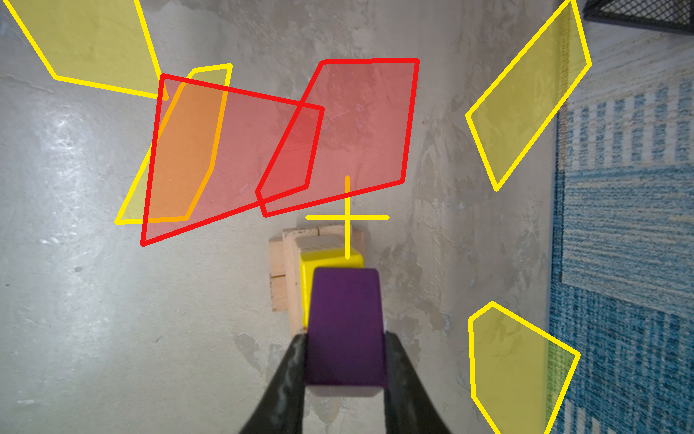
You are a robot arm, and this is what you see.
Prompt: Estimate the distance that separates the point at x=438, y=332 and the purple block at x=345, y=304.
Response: 0.194 m

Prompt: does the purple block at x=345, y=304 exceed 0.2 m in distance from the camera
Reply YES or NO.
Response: NO

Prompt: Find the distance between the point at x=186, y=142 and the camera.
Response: 0.172 m

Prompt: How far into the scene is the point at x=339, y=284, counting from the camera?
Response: 0.101 m

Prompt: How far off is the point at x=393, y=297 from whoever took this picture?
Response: 0.229 m

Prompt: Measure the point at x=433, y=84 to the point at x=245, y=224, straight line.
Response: 0.201 m

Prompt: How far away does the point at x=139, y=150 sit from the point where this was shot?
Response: 0.165 m

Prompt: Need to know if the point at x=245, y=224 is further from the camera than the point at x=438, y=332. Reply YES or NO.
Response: NO

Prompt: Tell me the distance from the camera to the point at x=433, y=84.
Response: 0.226 m

